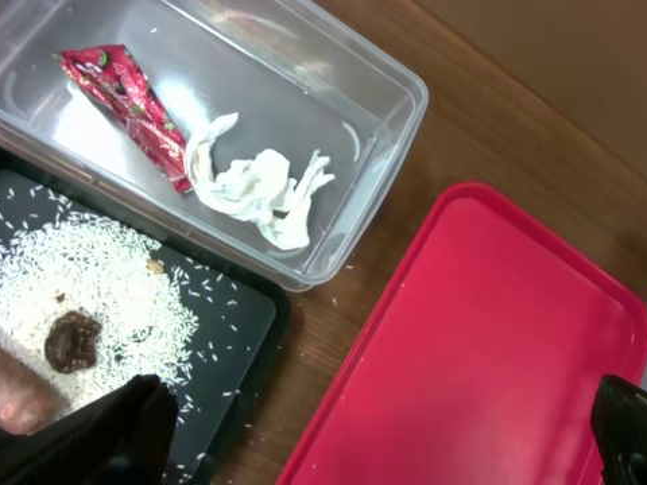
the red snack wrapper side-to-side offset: 8.9 in left
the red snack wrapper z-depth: 13.8 in
